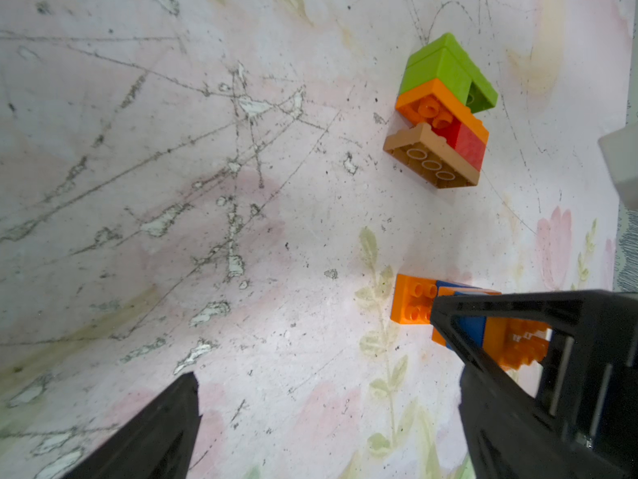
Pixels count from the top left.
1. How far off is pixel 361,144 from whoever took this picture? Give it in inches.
About 6.8in from the camera.
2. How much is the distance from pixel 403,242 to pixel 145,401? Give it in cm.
That's roughly 16.8cm.
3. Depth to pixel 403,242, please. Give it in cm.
19.8cm, roughly.
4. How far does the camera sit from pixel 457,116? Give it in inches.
Somewhere near 6.6in.
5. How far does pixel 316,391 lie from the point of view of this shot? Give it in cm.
I'd say 16.9cm.
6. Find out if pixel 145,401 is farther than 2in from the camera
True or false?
True.
